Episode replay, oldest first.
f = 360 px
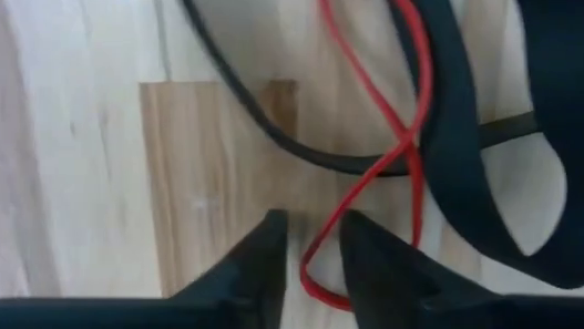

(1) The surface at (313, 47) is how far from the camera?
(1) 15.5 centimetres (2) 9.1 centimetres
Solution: (2)
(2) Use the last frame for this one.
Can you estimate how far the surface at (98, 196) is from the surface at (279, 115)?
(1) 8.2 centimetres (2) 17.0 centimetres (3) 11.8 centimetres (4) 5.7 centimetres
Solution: (4)
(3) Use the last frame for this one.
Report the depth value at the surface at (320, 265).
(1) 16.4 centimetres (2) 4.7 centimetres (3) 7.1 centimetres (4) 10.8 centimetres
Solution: (4)
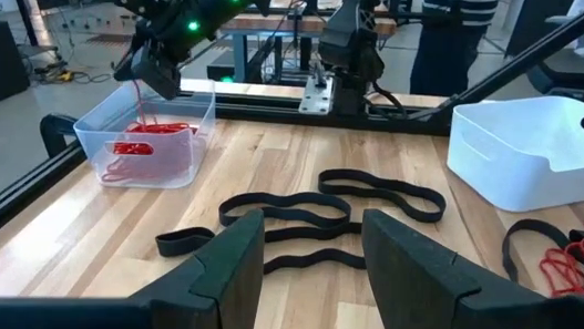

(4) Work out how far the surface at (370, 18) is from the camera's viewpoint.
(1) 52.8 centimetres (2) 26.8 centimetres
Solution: (1)
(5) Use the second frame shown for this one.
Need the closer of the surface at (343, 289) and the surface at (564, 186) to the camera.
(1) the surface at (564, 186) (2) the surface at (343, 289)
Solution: (2)
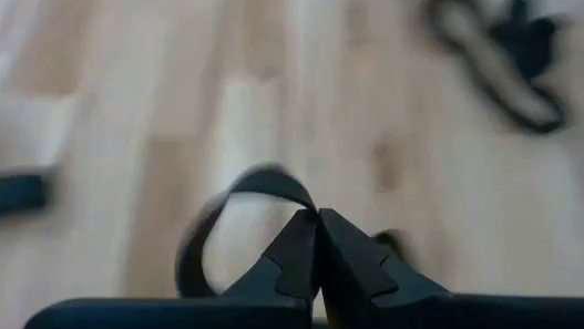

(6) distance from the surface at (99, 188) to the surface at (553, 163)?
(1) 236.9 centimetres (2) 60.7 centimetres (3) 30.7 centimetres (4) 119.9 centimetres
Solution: (3)
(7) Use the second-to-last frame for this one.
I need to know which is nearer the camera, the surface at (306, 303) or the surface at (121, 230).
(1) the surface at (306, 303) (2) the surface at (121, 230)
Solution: (1)
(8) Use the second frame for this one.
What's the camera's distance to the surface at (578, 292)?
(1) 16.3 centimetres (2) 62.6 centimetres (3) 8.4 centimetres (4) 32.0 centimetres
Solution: (4)
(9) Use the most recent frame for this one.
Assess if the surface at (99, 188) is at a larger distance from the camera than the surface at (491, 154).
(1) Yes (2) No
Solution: (2)
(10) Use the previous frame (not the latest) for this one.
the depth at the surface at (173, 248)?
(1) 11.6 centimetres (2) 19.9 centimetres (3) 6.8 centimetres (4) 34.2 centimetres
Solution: (4)
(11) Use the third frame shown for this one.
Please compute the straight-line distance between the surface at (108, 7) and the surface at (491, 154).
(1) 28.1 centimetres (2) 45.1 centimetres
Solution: (1)
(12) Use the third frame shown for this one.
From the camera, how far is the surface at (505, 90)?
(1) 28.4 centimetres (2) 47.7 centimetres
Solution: (1)
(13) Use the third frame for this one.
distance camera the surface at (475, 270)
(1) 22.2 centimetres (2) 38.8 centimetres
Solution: (1)
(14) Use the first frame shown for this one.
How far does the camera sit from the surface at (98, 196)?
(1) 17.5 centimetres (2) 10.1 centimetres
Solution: (2)
